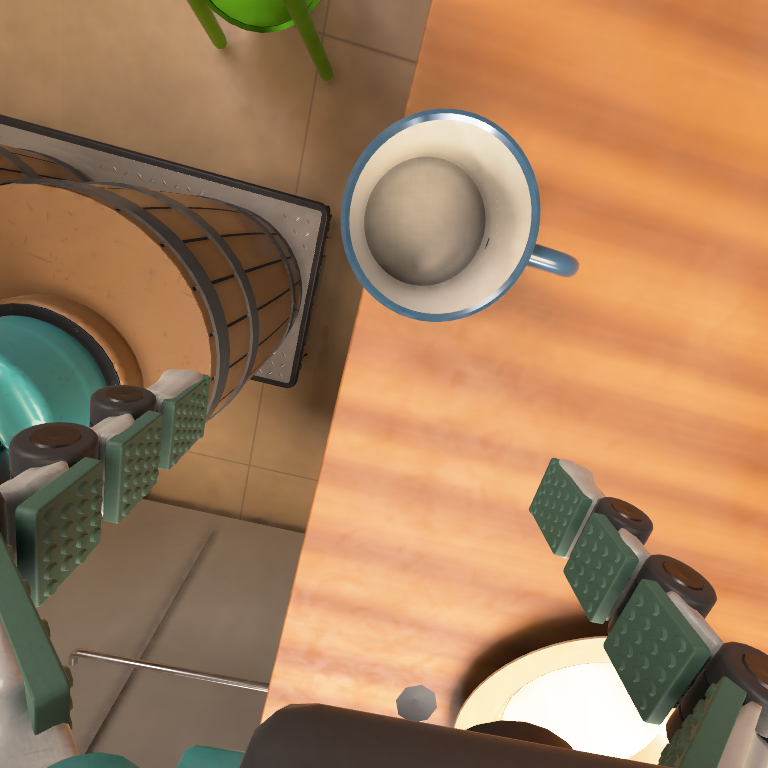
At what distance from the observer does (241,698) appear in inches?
36.97

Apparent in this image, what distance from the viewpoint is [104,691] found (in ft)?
2.908

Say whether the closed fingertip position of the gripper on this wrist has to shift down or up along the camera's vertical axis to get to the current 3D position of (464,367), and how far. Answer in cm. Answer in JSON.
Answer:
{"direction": "up", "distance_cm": 3.3}

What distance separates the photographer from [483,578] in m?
0.386

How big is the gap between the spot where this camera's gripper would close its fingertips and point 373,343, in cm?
17.3

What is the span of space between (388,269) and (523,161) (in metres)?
0.120

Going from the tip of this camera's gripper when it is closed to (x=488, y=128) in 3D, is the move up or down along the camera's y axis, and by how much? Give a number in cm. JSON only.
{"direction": "up", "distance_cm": 12.9}

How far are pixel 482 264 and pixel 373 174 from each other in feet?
0.264

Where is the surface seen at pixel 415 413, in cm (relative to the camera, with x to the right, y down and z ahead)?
(2.4, 2.3, 33.2)

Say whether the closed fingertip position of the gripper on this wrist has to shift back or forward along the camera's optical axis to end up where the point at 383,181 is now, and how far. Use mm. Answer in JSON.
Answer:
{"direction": "forward", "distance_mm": 123}

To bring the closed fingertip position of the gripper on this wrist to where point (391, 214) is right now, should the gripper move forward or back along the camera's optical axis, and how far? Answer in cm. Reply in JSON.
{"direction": "forward", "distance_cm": 13.0}

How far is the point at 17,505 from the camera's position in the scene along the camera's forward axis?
78 mm

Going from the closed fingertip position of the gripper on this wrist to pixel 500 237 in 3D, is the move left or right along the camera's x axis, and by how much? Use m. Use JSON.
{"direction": "right", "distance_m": 0.067}

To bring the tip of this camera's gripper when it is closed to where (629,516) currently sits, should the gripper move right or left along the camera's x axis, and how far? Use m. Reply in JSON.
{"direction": "right", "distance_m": 0.070}

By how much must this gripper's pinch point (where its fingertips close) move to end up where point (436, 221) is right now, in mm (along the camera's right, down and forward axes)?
(36, -126, 131)

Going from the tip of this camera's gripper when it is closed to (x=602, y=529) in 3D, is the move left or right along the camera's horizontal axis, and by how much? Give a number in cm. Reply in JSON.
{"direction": "right", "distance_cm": 6.0}

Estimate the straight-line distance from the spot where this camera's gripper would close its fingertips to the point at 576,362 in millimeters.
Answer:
224

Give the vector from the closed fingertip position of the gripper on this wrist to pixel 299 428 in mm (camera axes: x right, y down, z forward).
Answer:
(-267, 120, 1231)

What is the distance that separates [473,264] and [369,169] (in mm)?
98

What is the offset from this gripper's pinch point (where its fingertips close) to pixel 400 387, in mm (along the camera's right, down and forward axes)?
(14, -18, 177)
